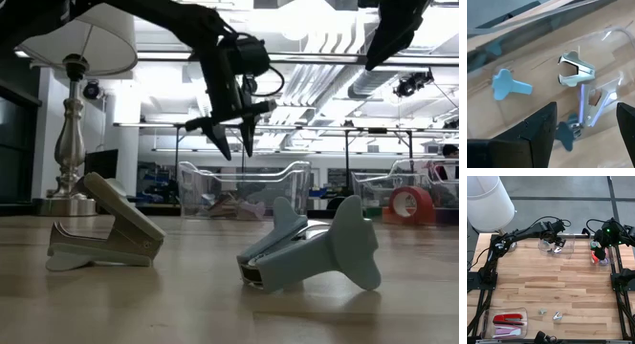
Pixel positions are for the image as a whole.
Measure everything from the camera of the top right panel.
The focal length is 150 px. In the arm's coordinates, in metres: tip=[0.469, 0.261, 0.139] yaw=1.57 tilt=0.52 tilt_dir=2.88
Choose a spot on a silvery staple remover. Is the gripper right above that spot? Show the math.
Silvery staple remover: at (584, 73)
Spot straight below the gripper: (568, 110)
Gap right in the picture ≈ 0.021 m
Gap up in the picture ≈ 0.052 m
Picture right, in the arm's axes = (cos(yaw), sin(yaw)) = (cos(1.57), sin(1.57)) = (0.001, 1.000)
Picture up, in the arm's axes = (-sin(yaw), cos(yaw)) = (-1.000, 0.001)
Move = gap right × picture right + gap up × picture up = 0.021 × (0.001, 1.000) + 0.052 × (-1.000, 0.001) = (-0.052, 0.021) m
Goal = tip + move = (0.469, 0.261) + (-0.052, 0.021) = (0.417, 0.282) m
Length of the move = √((-0.052)² + 0.021²) = 0.056 m
Lined up (within 0.02 m)? 0.056 ≥ 0.02, so no
